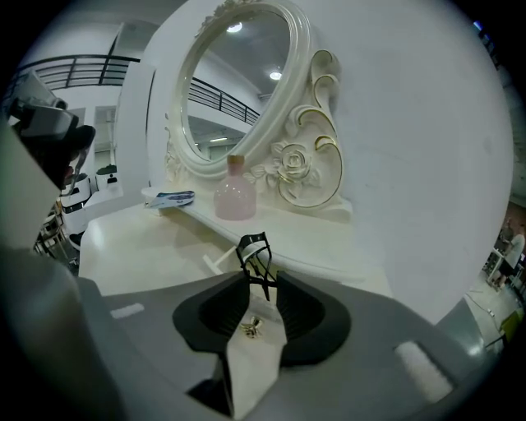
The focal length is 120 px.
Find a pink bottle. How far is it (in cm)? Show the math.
Position in the image: (234, 193)
Opposite edges: (235, 155), (235, 219)
Span in the image = 219 - 155 = 64 px
Real span: about 10.5 cm
Depth = focal length * real span / span in the image = 120 * 10.5 / 64 = 19.7 cm
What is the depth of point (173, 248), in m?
0.245
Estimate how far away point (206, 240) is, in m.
0.288
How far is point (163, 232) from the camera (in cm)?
29.9
